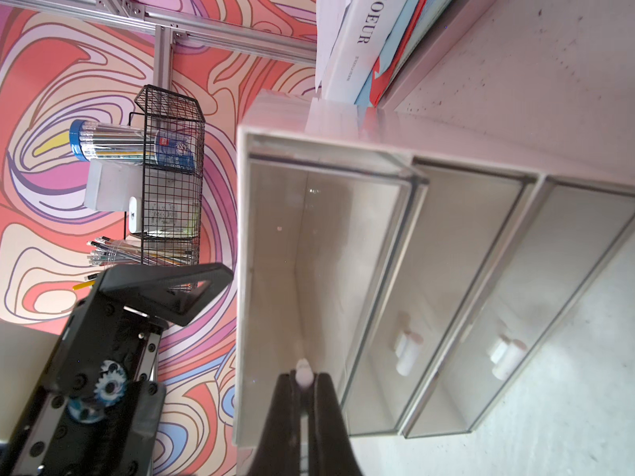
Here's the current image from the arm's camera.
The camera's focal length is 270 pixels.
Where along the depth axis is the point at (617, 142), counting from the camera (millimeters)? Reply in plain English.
The distance between the lens and the point at (617, 142) is 111 mm.

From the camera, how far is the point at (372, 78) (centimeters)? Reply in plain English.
The point at (372, 78) lies at roughly 29.7 cm from the camera.

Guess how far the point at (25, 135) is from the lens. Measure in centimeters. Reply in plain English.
The camera sees the point at (25, 135) at a depth of 53.3 cm.

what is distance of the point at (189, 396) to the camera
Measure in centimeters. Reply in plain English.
Relative to the camera, the point at (189, 396) sits at a depth of 63.6 cm.

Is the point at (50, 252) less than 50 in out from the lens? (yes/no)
yes

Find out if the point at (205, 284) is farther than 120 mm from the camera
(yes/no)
yes

